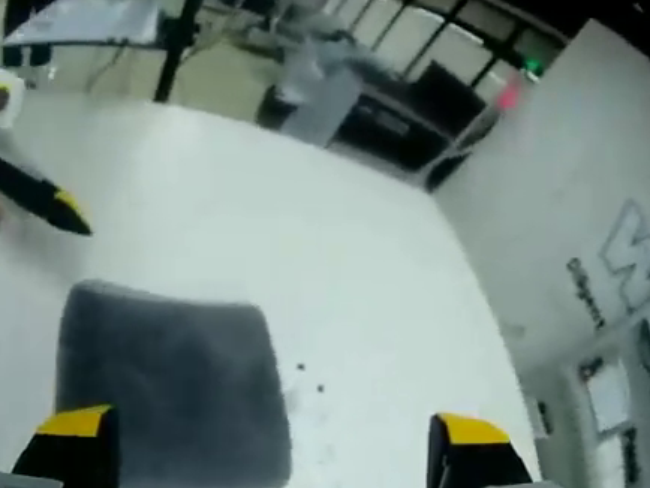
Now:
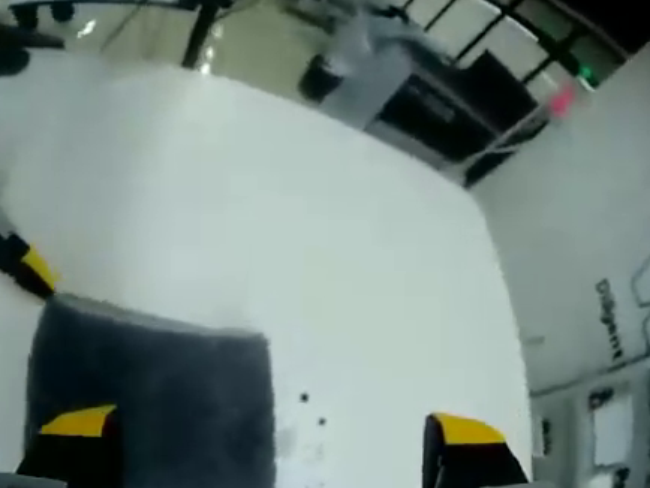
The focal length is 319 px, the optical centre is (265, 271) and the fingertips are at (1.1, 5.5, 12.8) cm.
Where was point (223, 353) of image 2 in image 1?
[225, 322]
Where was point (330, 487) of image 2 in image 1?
[337, 451]
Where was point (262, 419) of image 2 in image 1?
[268, 375]
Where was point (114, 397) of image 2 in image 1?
[132, 362]
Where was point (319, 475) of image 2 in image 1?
[326, 439]
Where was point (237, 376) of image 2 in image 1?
[239, 343]
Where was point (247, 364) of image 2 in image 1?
[248, 332]
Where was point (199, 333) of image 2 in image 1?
[203, 306]
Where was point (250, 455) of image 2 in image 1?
[259, 416]
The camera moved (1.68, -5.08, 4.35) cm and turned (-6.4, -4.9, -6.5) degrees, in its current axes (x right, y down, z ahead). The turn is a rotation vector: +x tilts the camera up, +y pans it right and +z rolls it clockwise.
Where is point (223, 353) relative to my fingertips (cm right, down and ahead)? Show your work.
Match in image 1: (225, 322)
Lens distortion: small
With the camera's turn undone = (225, 322) rotated by (6.4, 4.9, 6.5) degrees = (249, 283)
Parallax in y = 283 − 353 = -70 px
Pixels from centre = 283 − 271 = 12 px
Depth = (focal length × move down − pixels from centre × move ahead) / parallax = (319 × (-5.08) − 12 × 4.35) / (-70) = (-1620.52 − 52.2) / (-70) = -1672.72 / (-70) = 23.9 cm
Right of the camera ≈ -3.2 cm
Down from the camera ≈ 6.3 cm
From the fingertips = (right, down, depth) − fingertips = (-3.2, 6.3, 23.9) − (1.1, 5.5, 12.8) = (-4.3, 0.8, 11.1) cm
Between the fingers? no
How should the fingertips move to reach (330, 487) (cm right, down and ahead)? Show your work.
Match in image 1: (337, 451)
Lens distortion: too large to triangulate
Depth ≈ 26.4 cm
Right of the camera ≈ 6.5 cm
Down from the camera ≈ 21.9 cm
From the fingertips = (right, down, depth) − fingertips = (6.5, 21.9, 26.4) − (1.1, 5.5, 12.8) = (5.4, 16.4, 13.6) cm
Between the fingers? no
